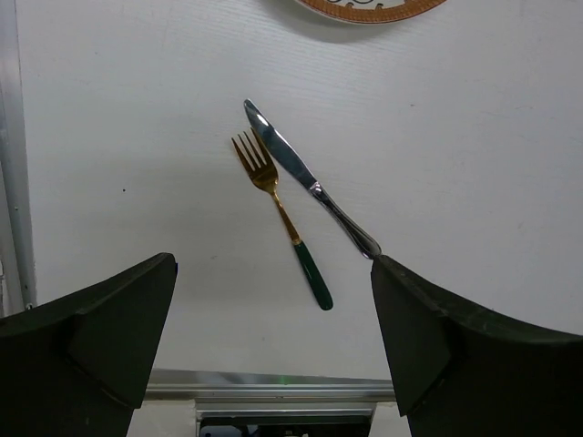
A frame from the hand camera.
So how far is the spot at pixel 270,299 from the spot at pixel 529,135?
A: 0.155 m
B: 0.284 m
B: 0.284 m
What's the spatial distance between the spot at pixel 122,238 and the spot at pixel 77,255?
A: 0.165 m
B: 0.022 m
C: 0.085 m
D: 0.043 m
D: 0.043 m
So how far is the spot at pixel 348,312 from the spot at pixel 536,261?
A: 0.205 m
B: 0.448 m
C: 0.043 m
D: 0.094 m
A: 0.205 m
From this vantage point, how far off is the spot at pixel 529,135?
A: 0.801 m
B: 0.321 m
C: 0.507 m
B: 0.321 m
From this vantage point, how far off is the spot at pixel 348,312?
A: 0.194 m
B: 0.697 m
C: 1.322 m
D: 0.368 m
D: 0.368 m
The spot at pixel 293,180 is how far from the camera?
A: 0.312 m
B: 0.609 m
C: 1.189 m
A: 0.312 m
Quick one: the spot at pixel 122,238 nearer the lens than the spot at pixel 536,261?
A: No
B: Yes
B: Yes
